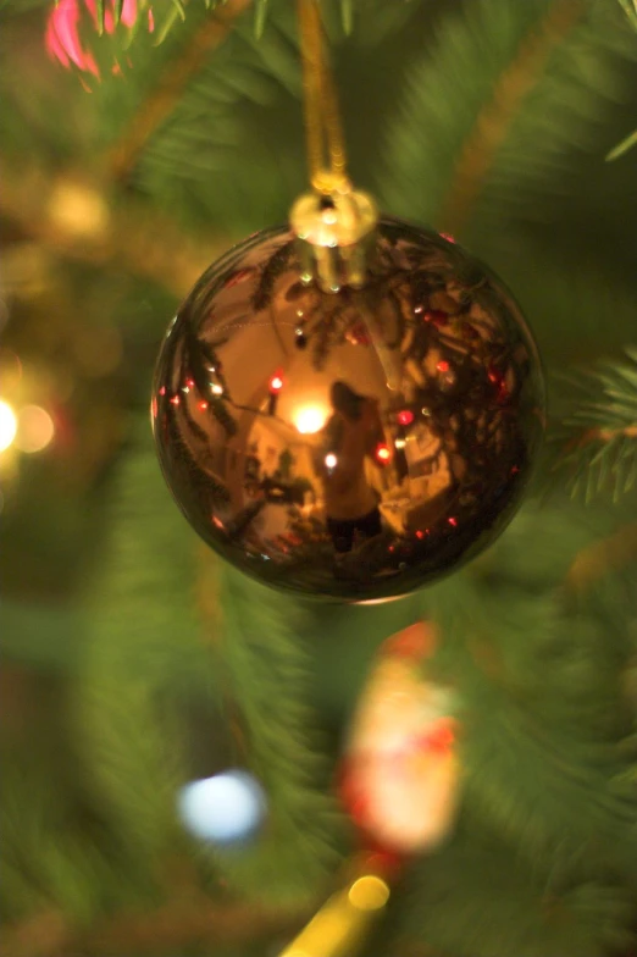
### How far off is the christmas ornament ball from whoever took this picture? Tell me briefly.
About 6.7 inches.

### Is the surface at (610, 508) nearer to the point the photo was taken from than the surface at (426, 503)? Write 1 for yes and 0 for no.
0

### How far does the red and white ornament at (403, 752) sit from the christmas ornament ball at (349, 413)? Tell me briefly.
Close to 6.4 inches.

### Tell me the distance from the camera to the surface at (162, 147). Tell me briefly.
10.0 inches or so.

